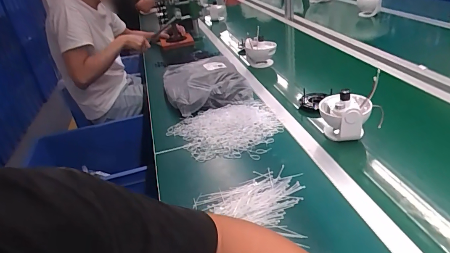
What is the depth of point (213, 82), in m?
1.06
